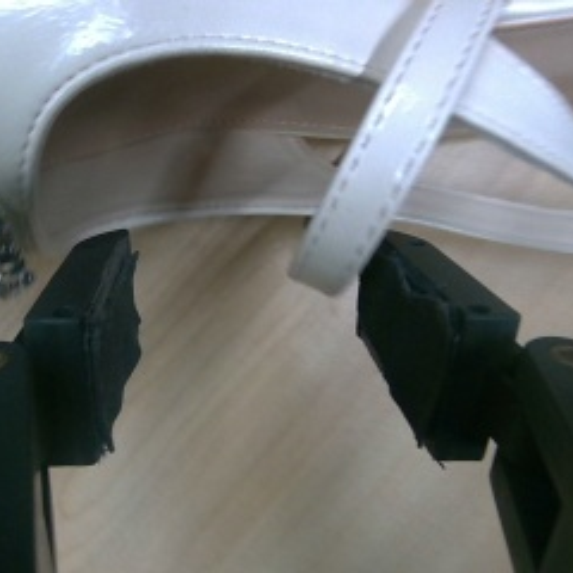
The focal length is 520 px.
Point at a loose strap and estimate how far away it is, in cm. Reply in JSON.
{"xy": [390, 144], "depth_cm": 7.6}
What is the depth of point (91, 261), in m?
0.10
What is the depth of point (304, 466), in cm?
15.7
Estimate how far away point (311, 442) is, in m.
0.16
